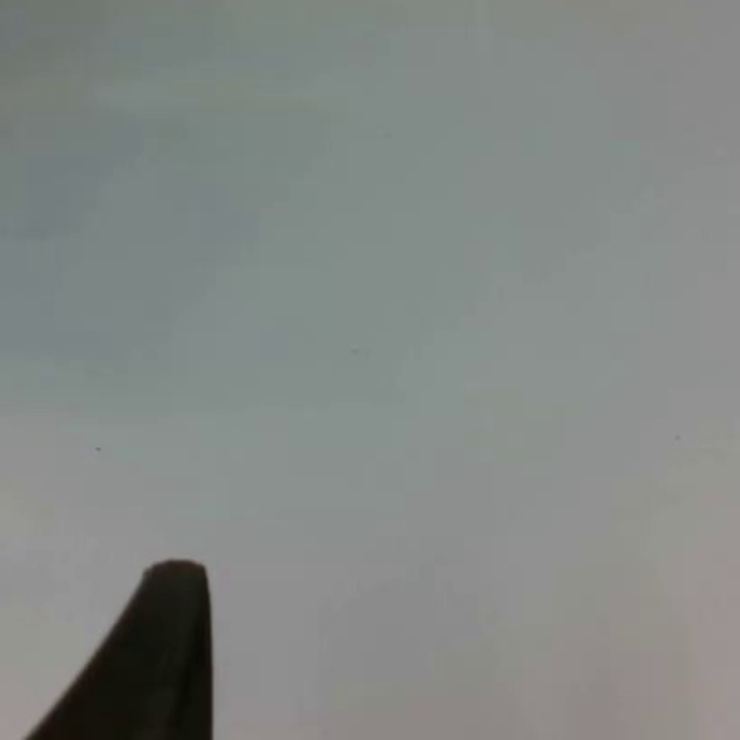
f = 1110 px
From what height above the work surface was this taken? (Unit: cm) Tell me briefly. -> The camera is 39.2cm above the work surface.
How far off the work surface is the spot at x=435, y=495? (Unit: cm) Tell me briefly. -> Measured up from the work surface, the spot at x=435, y=495 is at 0.0cm.
